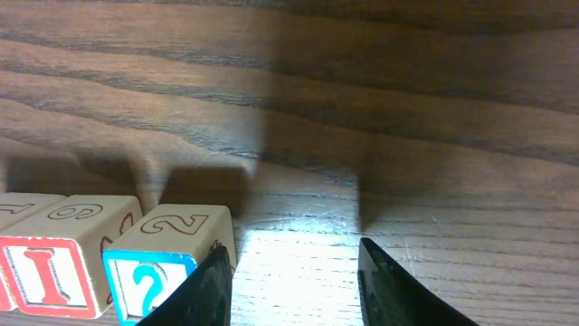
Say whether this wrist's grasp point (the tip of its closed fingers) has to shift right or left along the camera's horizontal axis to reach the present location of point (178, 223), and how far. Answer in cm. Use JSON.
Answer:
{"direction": "left", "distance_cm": 3.6}

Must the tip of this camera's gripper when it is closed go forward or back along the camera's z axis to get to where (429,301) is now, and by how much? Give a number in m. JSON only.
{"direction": "back", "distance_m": 0.036}

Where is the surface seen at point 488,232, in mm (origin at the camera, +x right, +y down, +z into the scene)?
(69, 24, 99)

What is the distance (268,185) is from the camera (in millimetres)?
104

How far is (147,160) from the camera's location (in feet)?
0.352

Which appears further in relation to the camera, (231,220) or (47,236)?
(231,220)

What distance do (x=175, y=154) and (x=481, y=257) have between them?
114 mm

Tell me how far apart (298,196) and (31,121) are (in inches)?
4.07

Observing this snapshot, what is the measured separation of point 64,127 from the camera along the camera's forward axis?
0.108 meters

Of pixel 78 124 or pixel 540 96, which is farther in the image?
pixel 78 124

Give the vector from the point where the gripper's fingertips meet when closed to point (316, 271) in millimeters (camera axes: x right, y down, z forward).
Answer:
(12, 7, 17)

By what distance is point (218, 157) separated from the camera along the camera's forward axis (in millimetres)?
103

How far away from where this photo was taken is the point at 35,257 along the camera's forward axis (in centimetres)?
8.8

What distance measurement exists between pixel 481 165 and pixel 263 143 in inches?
2.78

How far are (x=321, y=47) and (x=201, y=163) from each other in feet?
0.185

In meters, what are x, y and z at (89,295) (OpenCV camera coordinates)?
(-0.061, 0.041, 0.090)

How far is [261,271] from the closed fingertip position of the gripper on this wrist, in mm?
24

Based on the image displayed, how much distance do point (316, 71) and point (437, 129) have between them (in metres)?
0.042

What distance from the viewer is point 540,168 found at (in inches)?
3.57

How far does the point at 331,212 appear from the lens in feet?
0.342

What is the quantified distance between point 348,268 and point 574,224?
7.5 cm

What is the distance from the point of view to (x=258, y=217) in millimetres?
108

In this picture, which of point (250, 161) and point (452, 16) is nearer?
point (452, 16)

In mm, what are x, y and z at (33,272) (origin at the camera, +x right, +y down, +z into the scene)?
(-78, 34, 90)

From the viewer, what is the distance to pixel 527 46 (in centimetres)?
8.2
